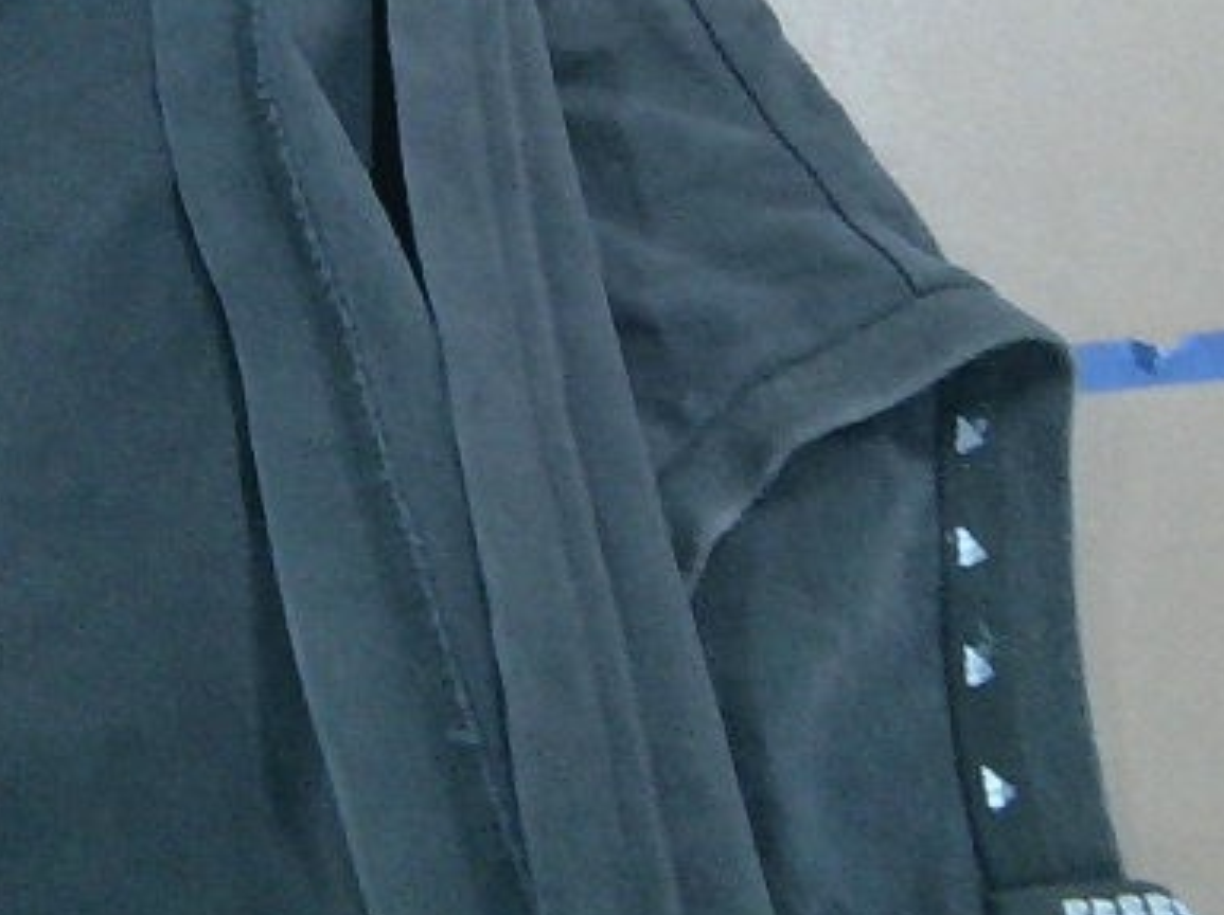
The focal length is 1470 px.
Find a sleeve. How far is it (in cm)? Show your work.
Pixel: (853, 408)
Endpoints: (661, 495), (1073, 372)
Span in the image = sqrt((1073 - 661)^2 + (495 - 372)^2) = 430 px
Real span ≈ 7.9 cm
Depth = focal length * real span / span in the image = 1470 * 7.9 / 430 = 27.0 cm
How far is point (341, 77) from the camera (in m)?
0.262
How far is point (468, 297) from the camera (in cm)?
25.1
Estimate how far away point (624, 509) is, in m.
0.240
